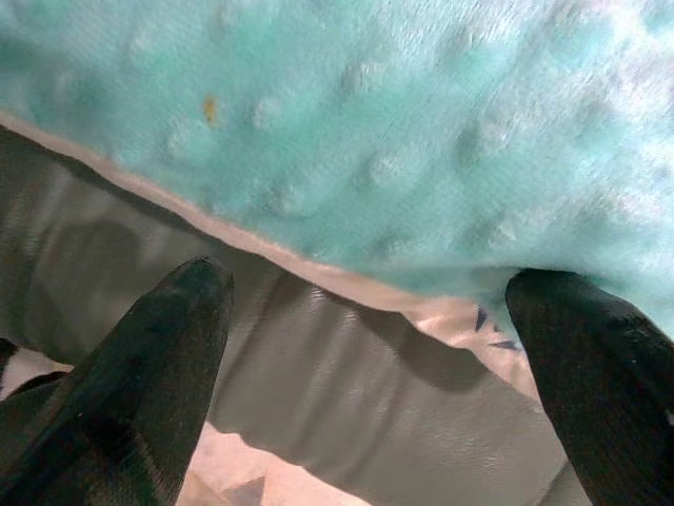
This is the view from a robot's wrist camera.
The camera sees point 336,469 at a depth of 17.4 centimeters.
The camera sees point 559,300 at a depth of 7.9 centimeters.
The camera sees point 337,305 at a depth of 15.7 centimeters.
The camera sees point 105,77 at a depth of 8.2 centimeters.
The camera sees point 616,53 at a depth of 7.0 centimeters.
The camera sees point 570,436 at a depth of 7.6 centimeters.
